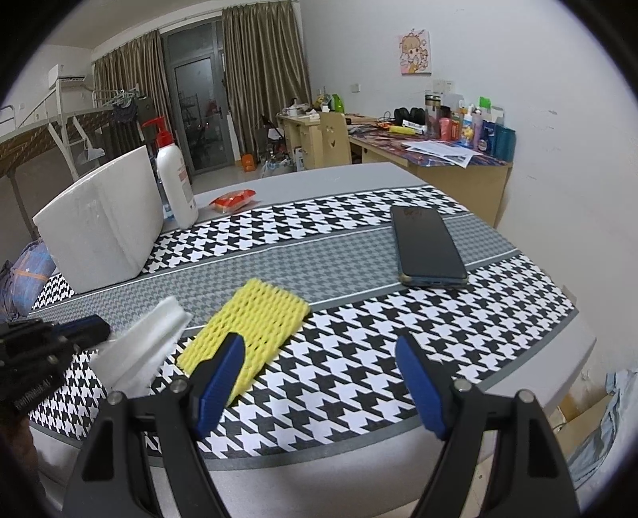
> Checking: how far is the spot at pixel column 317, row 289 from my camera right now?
0.8 ft, roughly.
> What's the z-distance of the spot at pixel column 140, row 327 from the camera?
That's 0.7 ft.
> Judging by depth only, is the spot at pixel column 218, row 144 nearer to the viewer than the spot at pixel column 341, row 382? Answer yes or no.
No.
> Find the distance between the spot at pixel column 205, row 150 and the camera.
10.6 ft or so.
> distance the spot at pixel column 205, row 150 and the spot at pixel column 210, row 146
I'd say 0.3 ft.
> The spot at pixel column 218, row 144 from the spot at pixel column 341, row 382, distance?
That's roughly 13.3 ft.
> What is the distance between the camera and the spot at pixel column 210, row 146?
Somewhere near 10.6 ft.
